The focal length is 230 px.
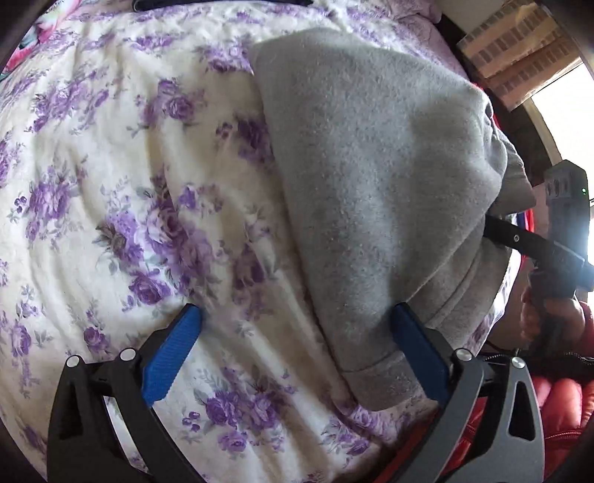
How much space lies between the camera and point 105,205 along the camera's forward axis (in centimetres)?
8.5

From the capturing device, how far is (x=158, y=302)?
8.8 cm

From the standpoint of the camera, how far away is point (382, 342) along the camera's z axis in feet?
0.331

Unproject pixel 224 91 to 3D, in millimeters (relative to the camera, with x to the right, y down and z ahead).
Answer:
(-47, -102, 122)

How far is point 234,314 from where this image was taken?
0.099 metres

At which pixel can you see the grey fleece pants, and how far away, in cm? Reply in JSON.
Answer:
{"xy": [371, 167], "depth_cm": 10.1}

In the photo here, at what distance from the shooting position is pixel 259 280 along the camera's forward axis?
0.346 ft

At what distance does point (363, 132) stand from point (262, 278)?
87 mm

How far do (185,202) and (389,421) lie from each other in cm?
18.7

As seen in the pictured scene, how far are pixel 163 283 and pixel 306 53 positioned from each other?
5.45 inches

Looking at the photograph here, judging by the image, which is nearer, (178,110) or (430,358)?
(430,358)

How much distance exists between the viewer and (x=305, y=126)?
10.0cm

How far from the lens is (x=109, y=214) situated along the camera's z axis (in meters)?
0.085

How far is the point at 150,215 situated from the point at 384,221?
114 mm

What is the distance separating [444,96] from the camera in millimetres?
94

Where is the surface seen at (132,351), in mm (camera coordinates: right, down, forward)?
(-60, 40, 61)

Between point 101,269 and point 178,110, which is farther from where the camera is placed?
point 178,110

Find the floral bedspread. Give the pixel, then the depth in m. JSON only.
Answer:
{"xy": [111, 149], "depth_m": 0.090}
